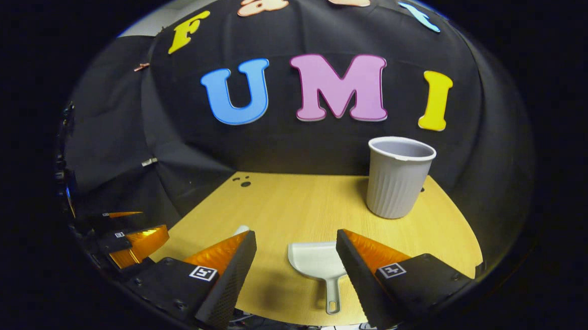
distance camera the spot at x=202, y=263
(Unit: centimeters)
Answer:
7.7
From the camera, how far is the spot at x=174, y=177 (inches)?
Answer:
29.2
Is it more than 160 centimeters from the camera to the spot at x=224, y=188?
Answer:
Nope
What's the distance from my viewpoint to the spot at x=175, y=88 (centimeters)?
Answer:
58.9
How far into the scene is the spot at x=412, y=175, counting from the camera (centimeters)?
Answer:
36.8
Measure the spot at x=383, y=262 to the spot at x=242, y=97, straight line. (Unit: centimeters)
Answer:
71.0
